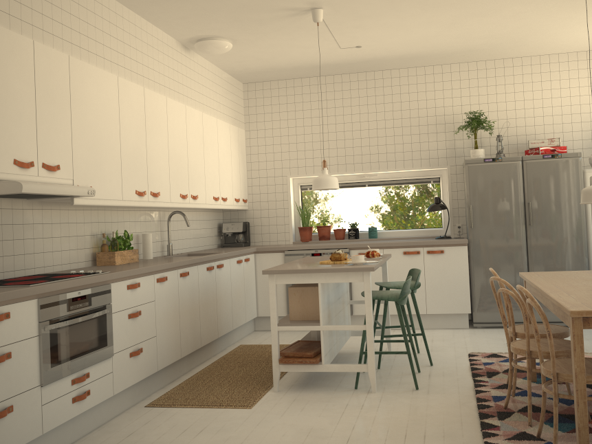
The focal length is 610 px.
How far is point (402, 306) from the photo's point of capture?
459cm

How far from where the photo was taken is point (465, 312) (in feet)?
20.5

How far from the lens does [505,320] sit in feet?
11.8

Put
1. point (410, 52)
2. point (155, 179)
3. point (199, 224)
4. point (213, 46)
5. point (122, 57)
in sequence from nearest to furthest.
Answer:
point (122, 57), point (155, 179), point (213, 46), point (410, 52), point (199, 224)

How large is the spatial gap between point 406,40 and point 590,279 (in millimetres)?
3095

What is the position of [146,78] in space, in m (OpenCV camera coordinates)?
(-1.21, -1.16, 4.95)

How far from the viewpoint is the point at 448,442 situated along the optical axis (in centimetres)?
321

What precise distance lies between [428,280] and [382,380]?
6.73ft

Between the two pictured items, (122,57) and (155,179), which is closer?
(122,57)

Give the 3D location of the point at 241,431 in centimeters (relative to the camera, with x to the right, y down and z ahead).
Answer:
(-31, 121, 356)

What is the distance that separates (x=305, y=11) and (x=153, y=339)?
2.81 m

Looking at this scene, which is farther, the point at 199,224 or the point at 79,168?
the point at 199,224

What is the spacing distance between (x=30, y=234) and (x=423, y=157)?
4.35 metres

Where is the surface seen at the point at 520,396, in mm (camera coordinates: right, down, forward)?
(1427, 1109, 3868)

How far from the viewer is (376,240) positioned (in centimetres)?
701

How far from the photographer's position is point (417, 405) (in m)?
3.87

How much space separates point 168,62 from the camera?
5371 millimetres

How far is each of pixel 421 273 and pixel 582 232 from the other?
1.65 m

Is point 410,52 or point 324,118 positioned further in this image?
point 324,118

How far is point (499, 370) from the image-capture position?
4.54 meters

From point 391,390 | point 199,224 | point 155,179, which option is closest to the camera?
point 391,390

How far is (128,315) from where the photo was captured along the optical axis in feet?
13.4

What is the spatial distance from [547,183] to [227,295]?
3.39 m
